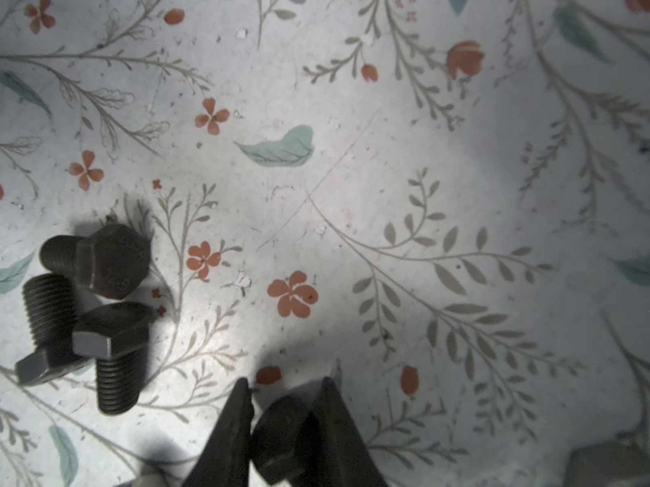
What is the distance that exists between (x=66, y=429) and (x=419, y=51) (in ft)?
0.623

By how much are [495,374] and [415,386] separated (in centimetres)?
2.6

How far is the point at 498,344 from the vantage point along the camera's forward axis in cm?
10.0

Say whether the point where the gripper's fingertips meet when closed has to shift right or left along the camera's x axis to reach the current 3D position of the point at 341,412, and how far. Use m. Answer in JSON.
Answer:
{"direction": "right", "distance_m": 0.019}

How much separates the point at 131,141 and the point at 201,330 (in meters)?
0.073

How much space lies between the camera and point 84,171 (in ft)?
0.311

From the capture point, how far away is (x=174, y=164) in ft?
0.313

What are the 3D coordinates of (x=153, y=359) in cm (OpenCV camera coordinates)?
(-6.7, 4.2, 9.8)

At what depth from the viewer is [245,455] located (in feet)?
0.206

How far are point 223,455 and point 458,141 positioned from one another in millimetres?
109

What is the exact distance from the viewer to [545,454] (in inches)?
4.01

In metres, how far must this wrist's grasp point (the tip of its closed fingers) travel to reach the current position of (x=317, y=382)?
0.013

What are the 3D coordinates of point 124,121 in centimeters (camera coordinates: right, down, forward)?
(-7.8, -4.4, 9.4)

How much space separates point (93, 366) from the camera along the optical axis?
98 mm

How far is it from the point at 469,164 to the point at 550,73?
0.036 m

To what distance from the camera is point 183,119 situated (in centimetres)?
9.5

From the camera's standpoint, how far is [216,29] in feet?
0.309

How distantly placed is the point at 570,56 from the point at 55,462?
0.233 m

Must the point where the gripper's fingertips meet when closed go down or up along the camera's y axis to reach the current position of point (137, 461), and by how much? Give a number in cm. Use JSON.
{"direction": "down", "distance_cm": 3.2}

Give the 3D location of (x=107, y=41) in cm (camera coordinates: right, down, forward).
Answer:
(-8.4, -7.4, 9.3)

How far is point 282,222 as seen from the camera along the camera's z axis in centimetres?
9.7

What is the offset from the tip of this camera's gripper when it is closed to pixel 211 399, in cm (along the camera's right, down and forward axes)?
(-2.8, 0.7, 0.5)
